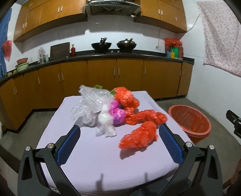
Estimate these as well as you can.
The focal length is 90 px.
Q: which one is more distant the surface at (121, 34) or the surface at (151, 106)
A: the surface at (121, 34)
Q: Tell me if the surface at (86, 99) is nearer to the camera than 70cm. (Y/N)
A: Y
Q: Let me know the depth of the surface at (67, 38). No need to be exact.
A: approx. 129cm
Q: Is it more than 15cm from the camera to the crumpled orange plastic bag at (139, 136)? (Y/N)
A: Y
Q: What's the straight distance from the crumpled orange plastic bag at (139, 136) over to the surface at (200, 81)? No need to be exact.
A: approx. 181cm
